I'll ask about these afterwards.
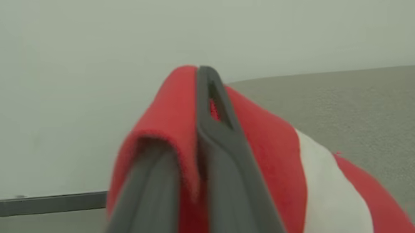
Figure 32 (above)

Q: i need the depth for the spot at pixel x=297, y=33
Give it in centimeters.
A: The spot at pixel x=297, y=33 appears at a camera distance of 62.4 centimetres.
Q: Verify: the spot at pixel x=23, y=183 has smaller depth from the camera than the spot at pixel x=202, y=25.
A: no
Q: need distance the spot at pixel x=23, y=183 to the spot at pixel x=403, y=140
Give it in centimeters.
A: The actual distance between the spot at pixel x=23, y=183 and the spot at pixel x=403, y=140 is close to 69.1 centimetres.
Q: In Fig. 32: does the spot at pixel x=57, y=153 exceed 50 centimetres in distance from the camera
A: yes
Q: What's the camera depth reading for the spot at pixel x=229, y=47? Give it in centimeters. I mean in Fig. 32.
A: The photo places the spot at pixel x=229, y=47 at a depth of 62.1 centimetres.
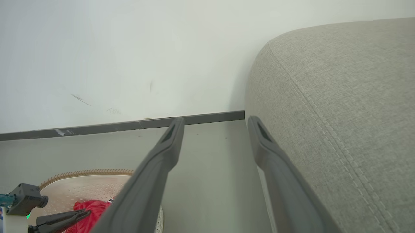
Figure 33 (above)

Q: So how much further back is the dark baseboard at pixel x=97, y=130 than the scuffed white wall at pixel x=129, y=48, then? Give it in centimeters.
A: The dark baseboard at pixel x=97, y=130 is more remote from the camera than the scuffed white wall at pixel x=129, y=48 by 23.0 centimetres.
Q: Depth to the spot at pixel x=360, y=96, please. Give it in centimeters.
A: Measured from the camera, the spot at pixel x=360, y=96 is 15.0 centimetres away.
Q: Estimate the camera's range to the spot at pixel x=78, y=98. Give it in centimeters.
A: The spot at pixel x=78, y=98 is at a depth of 52.4 centimetres.
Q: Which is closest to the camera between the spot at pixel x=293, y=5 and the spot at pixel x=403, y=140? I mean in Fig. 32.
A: For the spot at pixel x=293, y=5 versus the spot at pixel x=403, y=140, closer to the camera is the spot at pixel x=403, y=140.
